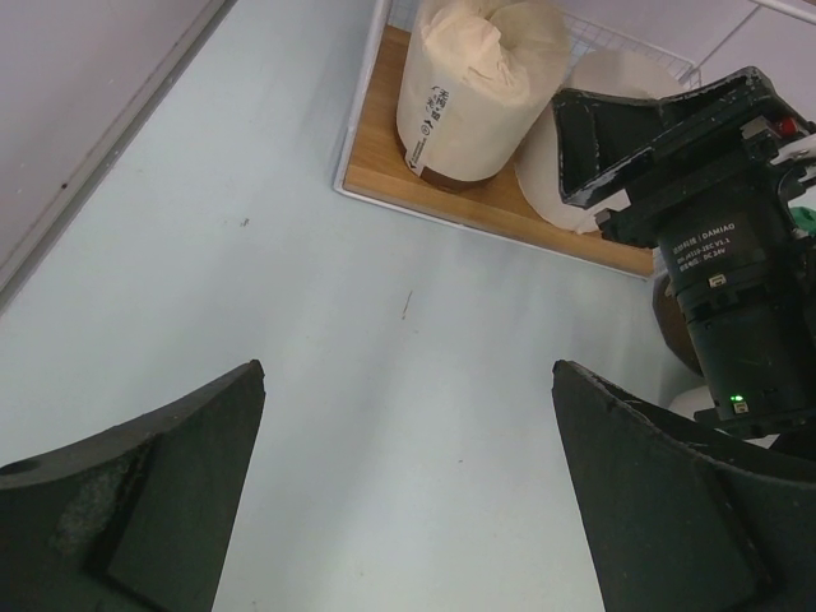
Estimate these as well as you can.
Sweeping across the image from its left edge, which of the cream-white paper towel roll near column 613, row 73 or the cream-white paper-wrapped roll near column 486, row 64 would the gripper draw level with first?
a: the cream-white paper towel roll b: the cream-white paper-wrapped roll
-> b
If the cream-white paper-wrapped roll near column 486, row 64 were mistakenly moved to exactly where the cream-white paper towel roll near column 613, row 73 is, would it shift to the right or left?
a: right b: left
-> a
